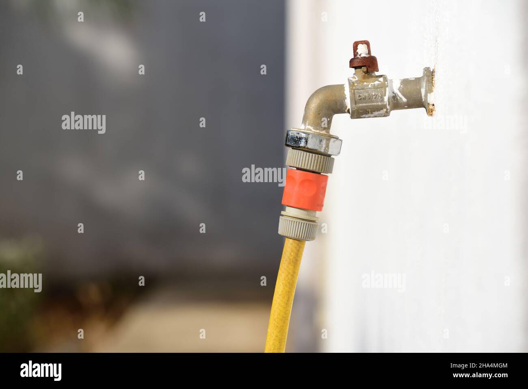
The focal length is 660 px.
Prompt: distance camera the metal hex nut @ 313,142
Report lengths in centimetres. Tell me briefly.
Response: The metal hex nut @ 313,142 appears at a camera distance of 53.6 centimetres.

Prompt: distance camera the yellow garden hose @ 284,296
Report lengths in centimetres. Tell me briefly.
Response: The yellow garden hose @ 284,296 appears at a camera distance of 52.7 centimetres.

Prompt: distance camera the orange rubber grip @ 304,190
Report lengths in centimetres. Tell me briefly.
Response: The orange rubber grip @ 304,190 appears at a camera distance of 52.6 centimetres.

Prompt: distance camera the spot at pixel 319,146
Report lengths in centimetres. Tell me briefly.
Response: The spot at pixel 319,146 appears at a camera distance of 53.7 centimetres.

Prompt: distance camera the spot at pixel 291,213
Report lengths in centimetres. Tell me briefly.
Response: The spot at pixel 291,213 appears at a camera distance of 52.5 centimetres.

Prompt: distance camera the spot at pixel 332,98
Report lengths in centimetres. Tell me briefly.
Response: The spot at pixel 332,98 appears at a camera distance of 56.0 centimetres.

